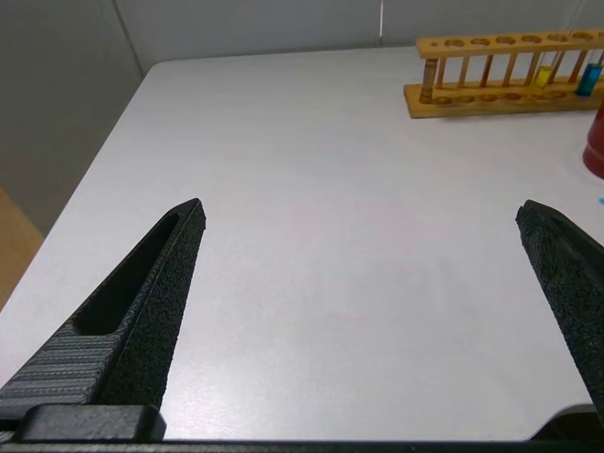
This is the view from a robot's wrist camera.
the blue tube near [589, 79] range from camera:
47.9 cm
sensor-to-yellow tube near [543, 77] distance:
49.8 cm
front-most of the table near [319, 207], point [560, 339]:
Point [560, 339]
relative depth point [557, 64] wrt point [581, 181]:
8.7 cm
range to point [489, 112]:
48.8 cm
extra camera distance point [73, 112] compared to point [294, 287]:
43.0 cm
depth at point [255, 289]:
34.7 cm
